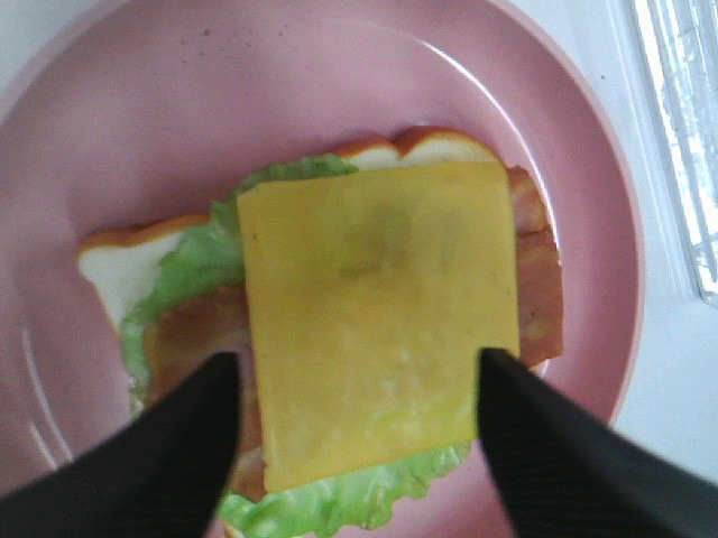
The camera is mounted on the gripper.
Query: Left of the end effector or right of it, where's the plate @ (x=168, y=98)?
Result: Left
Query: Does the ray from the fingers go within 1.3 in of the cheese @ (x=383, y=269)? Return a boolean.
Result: True
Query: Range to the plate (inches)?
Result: 6.1 in
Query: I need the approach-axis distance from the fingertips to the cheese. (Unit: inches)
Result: 1.6 in
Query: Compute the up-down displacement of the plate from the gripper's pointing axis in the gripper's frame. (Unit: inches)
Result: Up 2.2 in
